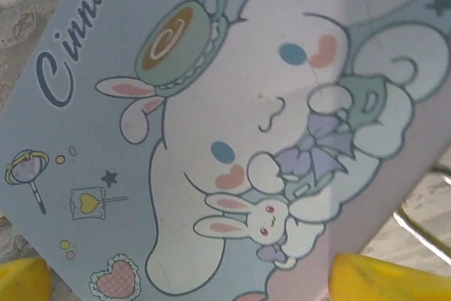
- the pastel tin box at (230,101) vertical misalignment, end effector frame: up 1.6 in
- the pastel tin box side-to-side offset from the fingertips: right 0.5 in
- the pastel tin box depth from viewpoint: 3.8 in
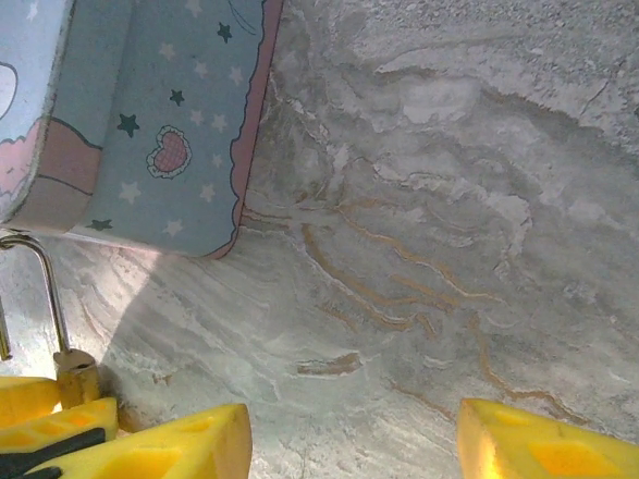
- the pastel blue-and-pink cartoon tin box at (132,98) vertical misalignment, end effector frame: up 2.5 in
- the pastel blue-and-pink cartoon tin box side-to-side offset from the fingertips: left 2.5 in
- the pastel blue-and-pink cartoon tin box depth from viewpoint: 4.9 in
